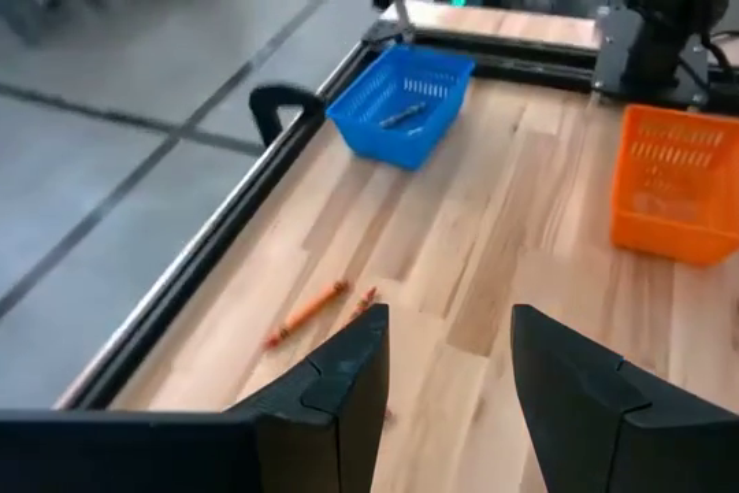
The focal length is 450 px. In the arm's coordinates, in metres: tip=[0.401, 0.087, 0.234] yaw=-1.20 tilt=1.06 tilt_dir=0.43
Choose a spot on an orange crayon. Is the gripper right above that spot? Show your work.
Orange crayon: pixel (297, 319)
Where the gripper would land: below the image
Gap right in the image ≈ -0.133 m
Gap up in the image ≈ 0.145 m
Image right, in the arm's axes = (cos(yaw), sin(yaw)) = (cos(-1.20), sin(-1.20)) = (0.362, -0.932)
Image up, in the arm's axes = (-sin(yaw), cos(yaw)) = (0.932, 0.362)
Move = gap right × image right + gap up × image up = -0.133 × (0.362, -0.932) + 0.145 × (0.932, 0.362) = (0.087, 0.176) m
New position = tip + move = (0.401, 0.087) + (0.087, 0.176) = (0.488, 0.263) m
Distance to move = √(0.087² + 0.176²) = 0.196 m
Lined up (within 0.02 m)? 0.196 ≥ 0.02, so no
